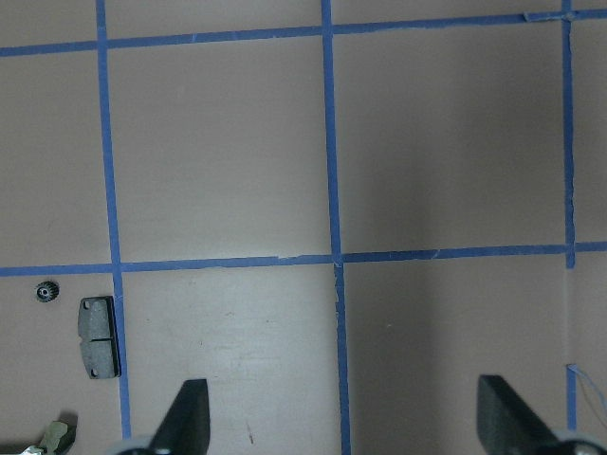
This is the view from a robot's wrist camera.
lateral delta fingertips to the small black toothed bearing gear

29.4 cm to the left

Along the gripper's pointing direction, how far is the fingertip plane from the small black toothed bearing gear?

31.0 cm

